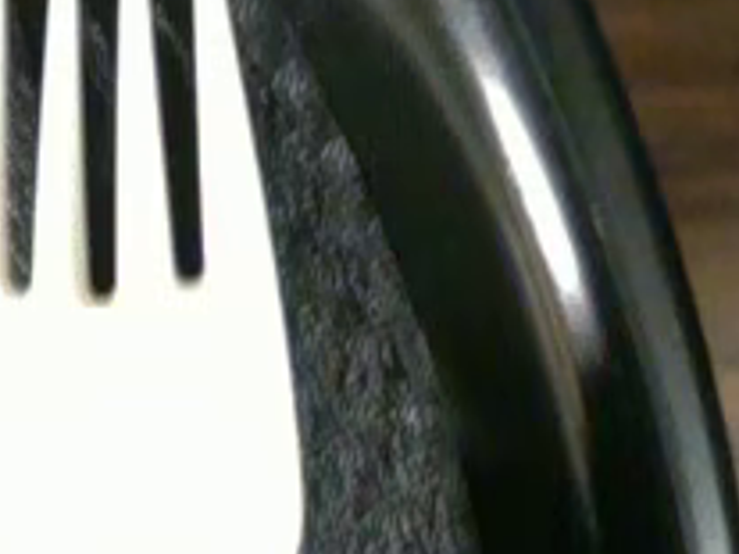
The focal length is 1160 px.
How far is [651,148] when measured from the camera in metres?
0.09

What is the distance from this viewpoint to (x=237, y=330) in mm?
90

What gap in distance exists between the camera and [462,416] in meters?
0.09

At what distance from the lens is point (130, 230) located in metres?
0.09

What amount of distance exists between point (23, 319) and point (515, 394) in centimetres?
3.9

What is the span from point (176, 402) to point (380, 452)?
18mm

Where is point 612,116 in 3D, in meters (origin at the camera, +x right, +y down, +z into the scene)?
(0.016, -0.011, 0.084)

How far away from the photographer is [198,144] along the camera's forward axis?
3.60 inches

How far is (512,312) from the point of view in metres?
0.09

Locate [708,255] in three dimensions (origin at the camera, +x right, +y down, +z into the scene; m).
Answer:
(0.026, -0.001, 0.095)

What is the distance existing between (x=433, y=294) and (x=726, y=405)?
26 mm

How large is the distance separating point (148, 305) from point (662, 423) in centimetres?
3.9

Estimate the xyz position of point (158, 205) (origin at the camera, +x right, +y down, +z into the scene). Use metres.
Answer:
(-0.017, -0.006, 0.090)

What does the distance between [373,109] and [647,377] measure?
0.03 metres

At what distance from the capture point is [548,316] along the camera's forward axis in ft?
0.29

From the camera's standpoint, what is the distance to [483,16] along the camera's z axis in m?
0.08

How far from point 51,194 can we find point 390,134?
0.03 metres

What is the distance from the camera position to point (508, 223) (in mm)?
87
